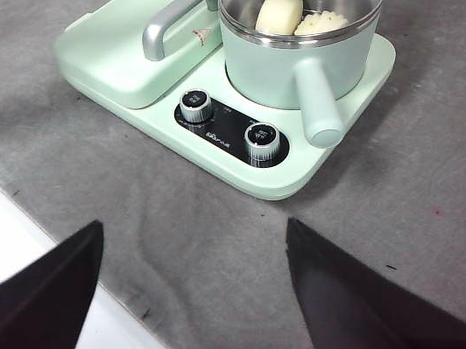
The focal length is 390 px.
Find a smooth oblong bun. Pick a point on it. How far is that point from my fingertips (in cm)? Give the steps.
Where the fingertips would meet: at (195, 232), depth: about 12.3 cm
Smooth oblong bun: at (279, 16), depth: about 40.1 cm
Forward = object depth - fingertip depth = 40.1 - 12.3 = 27.8 cm
Right of the fingertips: about 8.7 cm
Down from the fingertips: about -15.3 cm
Straight-line distance = sqrt(forward^2 + right^2 + down^2) = sqrt(27.8^2 + 8.7^2 + (-15.3)^2) = 32.9 cm
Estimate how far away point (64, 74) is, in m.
0.51
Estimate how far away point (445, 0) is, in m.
0.57
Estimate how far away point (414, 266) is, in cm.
34.8
